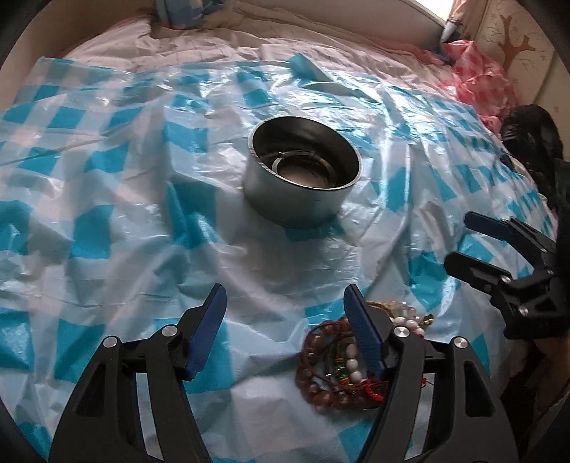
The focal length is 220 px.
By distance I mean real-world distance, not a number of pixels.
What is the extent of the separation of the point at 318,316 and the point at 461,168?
1.156ft

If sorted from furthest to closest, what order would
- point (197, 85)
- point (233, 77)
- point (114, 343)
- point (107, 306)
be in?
point (233, 77) → point (197, 85) → point (107, 306) → point (114, 343)

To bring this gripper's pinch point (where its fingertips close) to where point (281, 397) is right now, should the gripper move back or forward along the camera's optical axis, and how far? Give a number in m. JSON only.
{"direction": "back", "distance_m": 0.028}

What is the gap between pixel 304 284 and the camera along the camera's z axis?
0.159 meters

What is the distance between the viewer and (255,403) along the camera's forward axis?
0.316 feet

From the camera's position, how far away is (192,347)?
6.9 centimetres

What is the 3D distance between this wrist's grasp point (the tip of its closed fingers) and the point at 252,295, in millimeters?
27

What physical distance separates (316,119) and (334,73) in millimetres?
245

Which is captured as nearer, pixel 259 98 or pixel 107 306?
pixel 107 306

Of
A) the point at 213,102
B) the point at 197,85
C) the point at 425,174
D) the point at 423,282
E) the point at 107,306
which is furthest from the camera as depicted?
the point at 197,85

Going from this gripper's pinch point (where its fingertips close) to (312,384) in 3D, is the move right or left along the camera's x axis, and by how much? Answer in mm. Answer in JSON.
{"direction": "right", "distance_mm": 19}

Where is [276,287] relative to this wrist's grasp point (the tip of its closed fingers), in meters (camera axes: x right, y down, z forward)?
(-0.005, 0.005, 0.023)

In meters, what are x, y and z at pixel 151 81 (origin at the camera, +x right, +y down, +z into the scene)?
(-0.243, -0.277, 0.280)

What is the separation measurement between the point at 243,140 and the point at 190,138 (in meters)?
0.060

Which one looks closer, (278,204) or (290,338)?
(290,338)

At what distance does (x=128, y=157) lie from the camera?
191 mm

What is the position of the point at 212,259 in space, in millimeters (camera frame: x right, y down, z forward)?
(-52, 20, 154)

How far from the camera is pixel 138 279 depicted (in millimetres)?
129

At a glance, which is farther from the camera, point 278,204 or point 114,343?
point 278,204

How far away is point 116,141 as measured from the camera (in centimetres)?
20.4

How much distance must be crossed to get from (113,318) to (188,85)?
0.371 m

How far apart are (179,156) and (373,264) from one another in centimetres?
19.4

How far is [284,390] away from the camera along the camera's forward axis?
108 millimetres

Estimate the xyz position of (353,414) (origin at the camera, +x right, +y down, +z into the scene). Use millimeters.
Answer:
(47, 120, 102)

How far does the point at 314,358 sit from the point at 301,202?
0.108m

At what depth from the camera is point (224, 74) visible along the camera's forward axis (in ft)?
1.115

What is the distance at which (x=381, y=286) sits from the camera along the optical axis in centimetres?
16.2
